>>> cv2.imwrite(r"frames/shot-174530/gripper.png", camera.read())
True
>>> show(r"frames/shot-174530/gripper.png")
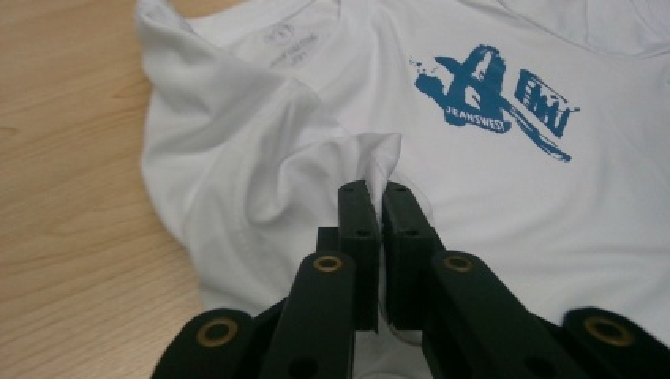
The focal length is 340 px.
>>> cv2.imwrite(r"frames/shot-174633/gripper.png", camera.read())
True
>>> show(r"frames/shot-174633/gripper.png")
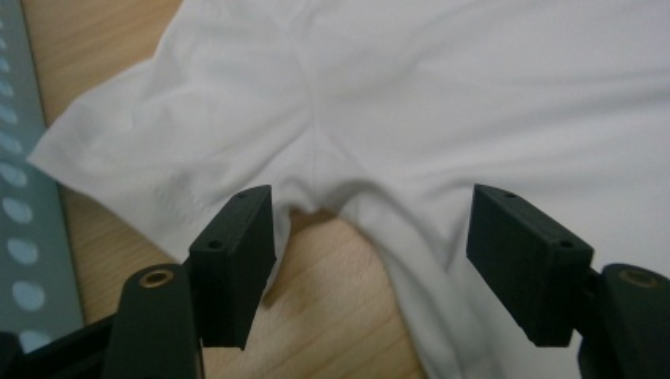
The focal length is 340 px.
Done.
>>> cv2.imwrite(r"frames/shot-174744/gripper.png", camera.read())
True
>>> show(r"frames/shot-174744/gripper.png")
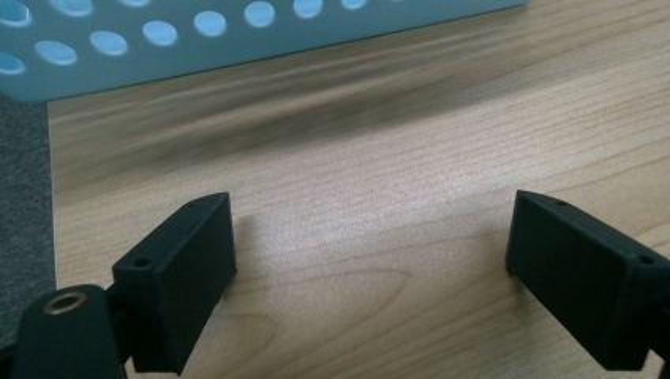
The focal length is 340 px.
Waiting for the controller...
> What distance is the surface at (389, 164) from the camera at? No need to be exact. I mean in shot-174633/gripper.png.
130 millimeters
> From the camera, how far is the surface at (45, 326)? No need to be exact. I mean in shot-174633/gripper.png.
99 millimeters
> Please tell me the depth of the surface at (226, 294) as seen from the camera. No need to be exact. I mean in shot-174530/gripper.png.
98 millimeters
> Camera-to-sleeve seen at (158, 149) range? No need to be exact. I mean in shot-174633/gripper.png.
131 millimeters
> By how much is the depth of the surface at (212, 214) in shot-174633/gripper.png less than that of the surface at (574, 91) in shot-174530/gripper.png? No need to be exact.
68 millimeters
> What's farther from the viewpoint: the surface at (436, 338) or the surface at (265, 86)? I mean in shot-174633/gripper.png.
the surface at (265, 86)
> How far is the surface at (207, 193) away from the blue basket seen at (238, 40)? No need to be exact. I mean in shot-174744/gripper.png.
56 millimeters
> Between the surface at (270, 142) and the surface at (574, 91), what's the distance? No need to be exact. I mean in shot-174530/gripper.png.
166 millimeters
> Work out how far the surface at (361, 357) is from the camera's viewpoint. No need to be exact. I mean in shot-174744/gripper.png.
102 millimeters
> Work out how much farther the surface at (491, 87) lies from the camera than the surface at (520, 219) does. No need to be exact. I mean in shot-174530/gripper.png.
40 millimeters
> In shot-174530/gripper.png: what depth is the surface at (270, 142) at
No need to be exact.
124 millimeters
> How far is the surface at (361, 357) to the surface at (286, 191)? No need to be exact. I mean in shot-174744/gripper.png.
58 millimeters
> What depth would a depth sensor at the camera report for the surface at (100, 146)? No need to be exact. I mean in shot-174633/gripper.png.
132 millimeters
